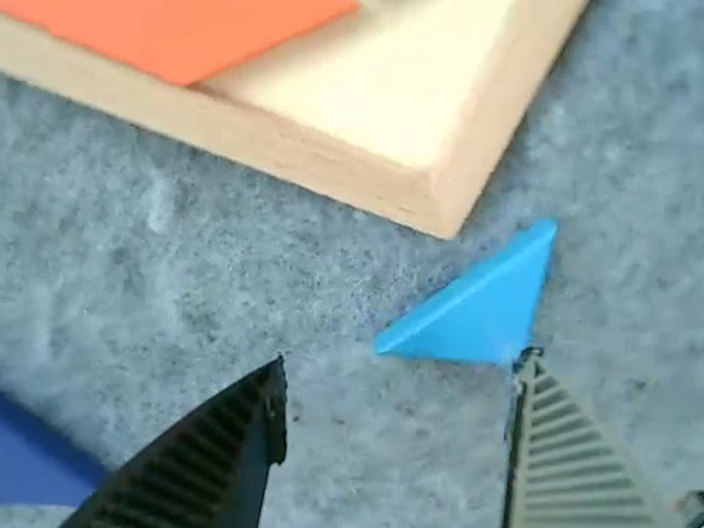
The point at x=535, y=27 is how far from the camera? No need to be exact.
=> approx. 5 inches
How far does the point at x=676, y=98 sit from the light blue triangle at x=480, y=307? No need to be exact.
=> approx. 2 inches
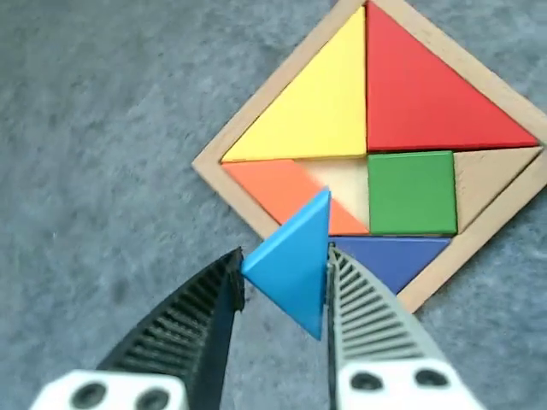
The dark blue triangle at x=394, y=257 is how far from the camera? No need to be exact.
=> approx. 6 inches
How far does the green square at x=411, y=192 sit from the point at x=116, y=292? No need to be exact.
=> approx. 6 inches
